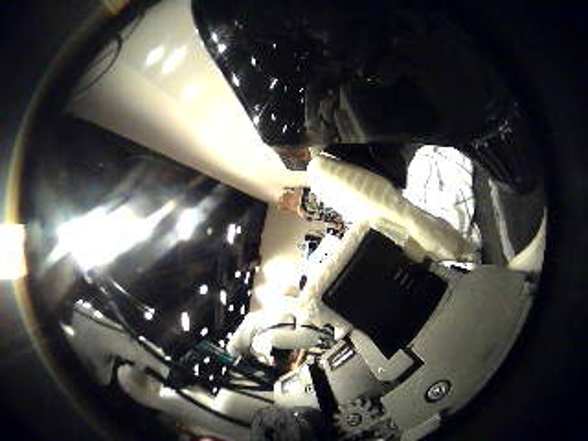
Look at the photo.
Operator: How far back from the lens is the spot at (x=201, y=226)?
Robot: The depth is 3.36m.
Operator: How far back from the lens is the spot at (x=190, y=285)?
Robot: The depth is 3.05m.
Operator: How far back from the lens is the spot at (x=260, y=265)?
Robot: The depth is 6.31m.
